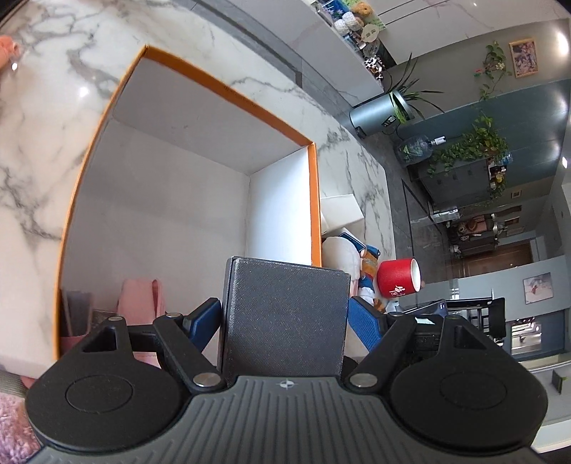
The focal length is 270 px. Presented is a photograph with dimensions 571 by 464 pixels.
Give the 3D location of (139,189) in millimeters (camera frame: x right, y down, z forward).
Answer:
(-151, -51, 241)

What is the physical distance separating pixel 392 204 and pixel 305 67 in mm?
1255

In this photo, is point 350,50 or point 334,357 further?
point 350,50

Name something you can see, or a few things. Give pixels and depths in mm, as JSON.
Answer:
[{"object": "dark grey box", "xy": [285, 318], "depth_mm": 120}, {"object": "orange-rimmed box", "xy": [312, 200], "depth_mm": 273}]

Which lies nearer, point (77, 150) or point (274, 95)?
point (77, 150)

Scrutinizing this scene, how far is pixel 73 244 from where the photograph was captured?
182 millimetres

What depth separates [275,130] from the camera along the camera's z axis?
269 millimetres

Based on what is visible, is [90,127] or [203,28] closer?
[90,127]

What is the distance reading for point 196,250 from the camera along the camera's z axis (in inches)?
11.13

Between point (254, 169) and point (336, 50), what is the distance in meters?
1.579

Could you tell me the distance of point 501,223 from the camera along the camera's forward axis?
367.0 centimetres

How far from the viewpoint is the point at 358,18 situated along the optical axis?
3.995ft

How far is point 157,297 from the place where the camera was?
0.168 meters

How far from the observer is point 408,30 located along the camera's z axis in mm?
1296

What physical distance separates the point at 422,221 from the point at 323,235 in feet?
9.330

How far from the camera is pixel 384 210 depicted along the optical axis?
2.426ft

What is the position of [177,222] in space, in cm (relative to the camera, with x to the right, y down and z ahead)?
(-11.7, -1.8, 27.0)

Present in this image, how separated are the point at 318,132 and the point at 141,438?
587 millimetres
